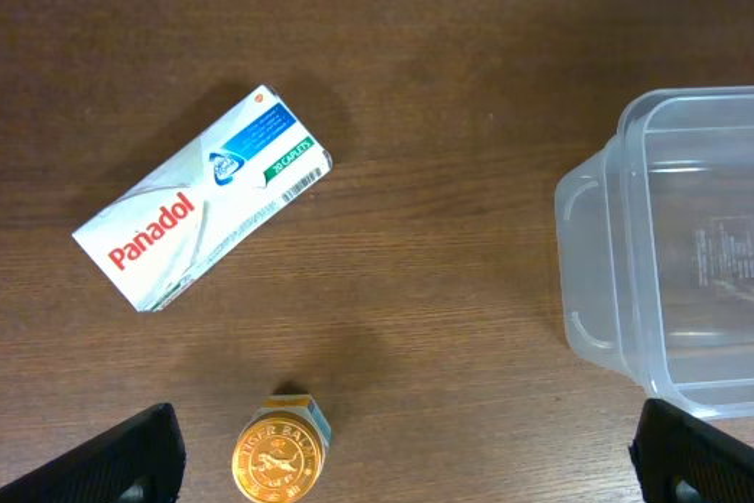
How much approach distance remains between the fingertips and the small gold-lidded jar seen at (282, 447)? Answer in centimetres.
Around 7.6 centimetres to go.
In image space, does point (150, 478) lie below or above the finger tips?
In the image, point (150, 478) is below the finger tips.
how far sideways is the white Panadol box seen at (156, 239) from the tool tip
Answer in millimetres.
124 millimetres left.
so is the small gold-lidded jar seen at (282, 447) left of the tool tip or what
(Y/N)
Y.
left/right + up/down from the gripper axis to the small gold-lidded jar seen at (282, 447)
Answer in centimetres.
Go 5.6 centimetres left and 9.0 centimetres down.
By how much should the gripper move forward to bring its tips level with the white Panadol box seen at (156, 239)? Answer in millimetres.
Around 137 millimetres to go.
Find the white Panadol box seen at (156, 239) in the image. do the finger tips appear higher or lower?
In the image, the finger tips appear lower than the white Panadol box seen at (156, 239).
